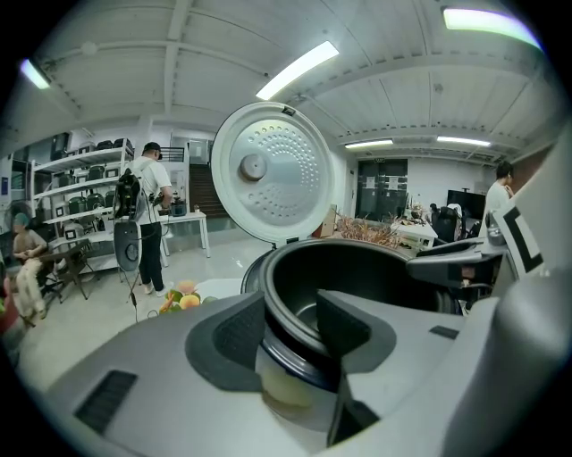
Query: is the spot at column 406, row 166 nearer to camera compared to the spot at column 202, row 251
A: No B: Yes
Result: A
Query: What distance separates the spot at column 187, row 265 from the spot at column 366, row 275?
A: 5 feet B: 8 feet C: 4 feet D: 2 feet
Result: B
Query: How much is the distance from the spot at column 218, row 134 to the spot at column 406, row 166?
A: 102 feet B: 57 feet C: 31 feet D: 17 feet
Result: D
Query: How far into the scene is the spot at column 199, row 119, counting from the camera?
A: 17 feet B: 10 feet C: 27 feet D: 6 feet
Result: D
